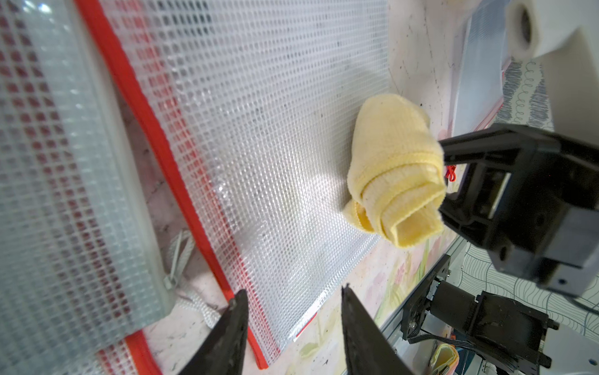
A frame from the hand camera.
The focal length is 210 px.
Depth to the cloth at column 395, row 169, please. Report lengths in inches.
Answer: 4.3 in
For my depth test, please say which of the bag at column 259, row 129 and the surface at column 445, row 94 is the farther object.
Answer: the surface at column 445, row 94
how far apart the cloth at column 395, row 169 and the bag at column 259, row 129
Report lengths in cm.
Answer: 7.2 cm
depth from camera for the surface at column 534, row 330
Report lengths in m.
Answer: 0.306 m
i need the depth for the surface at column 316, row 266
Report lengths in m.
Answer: 0.163 m
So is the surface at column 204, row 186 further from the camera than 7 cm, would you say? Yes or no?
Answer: yes
